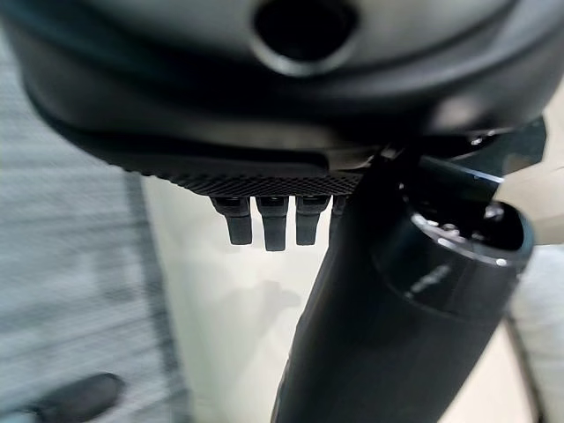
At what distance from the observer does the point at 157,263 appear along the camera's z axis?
59.8 centimetres

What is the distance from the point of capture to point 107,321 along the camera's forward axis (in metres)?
0.537

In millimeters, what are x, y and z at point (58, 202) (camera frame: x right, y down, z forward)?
(-486, -40, 550)

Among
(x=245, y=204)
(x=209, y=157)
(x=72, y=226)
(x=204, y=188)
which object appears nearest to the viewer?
(x=209, y=157)

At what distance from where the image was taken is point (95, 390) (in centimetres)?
50.1

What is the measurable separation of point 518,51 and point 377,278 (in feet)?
0.167

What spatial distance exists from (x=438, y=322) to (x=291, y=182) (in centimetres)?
5.4

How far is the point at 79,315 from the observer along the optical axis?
0.521 meters

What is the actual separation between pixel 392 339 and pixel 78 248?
0.669m

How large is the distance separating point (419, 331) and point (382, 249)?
0.020 metres

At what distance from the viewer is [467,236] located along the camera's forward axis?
0.188 ft

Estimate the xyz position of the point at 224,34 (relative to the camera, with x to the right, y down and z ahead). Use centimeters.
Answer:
(-1.1, -3.0, 4.3)

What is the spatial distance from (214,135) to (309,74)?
2.4 centimetres

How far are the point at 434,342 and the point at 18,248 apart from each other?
0.715 m

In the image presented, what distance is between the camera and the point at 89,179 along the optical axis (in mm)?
580

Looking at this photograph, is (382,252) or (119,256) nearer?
(382,252)

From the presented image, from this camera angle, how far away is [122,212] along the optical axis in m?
0.591

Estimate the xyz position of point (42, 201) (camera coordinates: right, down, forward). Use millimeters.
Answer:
(-511, -41, 540)

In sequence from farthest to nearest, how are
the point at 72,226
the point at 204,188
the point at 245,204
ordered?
the point at 72,226 → the point at 245,204 → the point at 204,188

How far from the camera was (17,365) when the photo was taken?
463 mm

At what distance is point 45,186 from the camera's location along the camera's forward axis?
0.547m

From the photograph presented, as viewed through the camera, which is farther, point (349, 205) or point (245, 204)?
point (245, 204)
